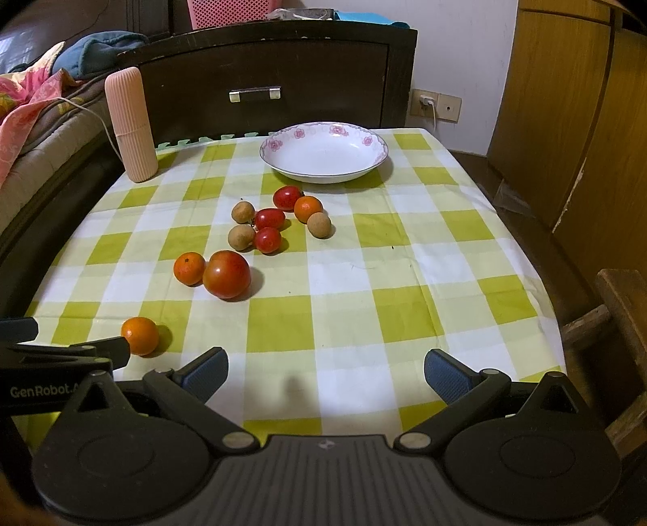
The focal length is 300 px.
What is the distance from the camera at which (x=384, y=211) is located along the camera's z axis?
1.174 ft

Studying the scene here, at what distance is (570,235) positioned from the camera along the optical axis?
55.9 centimetres

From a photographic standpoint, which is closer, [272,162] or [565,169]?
[272,162]

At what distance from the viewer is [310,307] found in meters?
0.27

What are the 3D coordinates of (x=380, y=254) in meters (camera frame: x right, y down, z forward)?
(0.057, -0.028, 0.311)

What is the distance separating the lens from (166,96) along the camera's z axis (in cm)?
43.2

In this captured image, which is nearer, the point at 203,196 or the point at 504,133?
the point at 203,196

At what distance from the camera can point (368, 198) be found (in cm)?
37.6

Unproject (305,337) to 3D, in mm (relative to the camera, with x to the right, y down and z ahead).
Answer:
(-17, 46, 246)

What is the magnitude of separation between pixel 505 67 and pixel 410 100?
38.3 centimetres

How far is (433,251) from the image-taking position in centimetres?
31.4

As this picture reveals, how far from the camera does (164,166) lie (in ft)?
1.45

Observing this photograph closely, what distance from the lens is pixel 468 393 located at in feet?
0.24

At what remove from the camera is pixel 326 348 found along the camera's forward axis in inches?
9.43

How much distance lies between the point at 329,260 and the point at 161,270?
18.2 cm

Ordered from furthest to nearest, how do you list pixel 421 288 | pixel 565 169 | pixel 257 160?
pixel 565 169, pixel 257 160, pixel 421 288

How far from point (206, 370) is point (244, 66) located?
51.8 centimetres

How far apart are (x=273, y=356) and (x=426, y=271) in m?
0.17

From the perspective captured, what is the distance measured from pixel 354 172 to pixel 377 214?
60mm

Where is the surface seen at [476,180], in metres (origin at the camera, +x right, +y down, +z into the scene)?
(0.575, -0.384, 1.005)

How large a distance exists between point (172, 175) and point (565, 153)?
87.6cm

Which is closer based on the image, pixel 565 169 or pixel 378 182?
pixel 378 182

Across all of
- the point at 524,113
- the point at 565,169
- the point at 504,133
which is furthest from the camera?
the point at 504,133
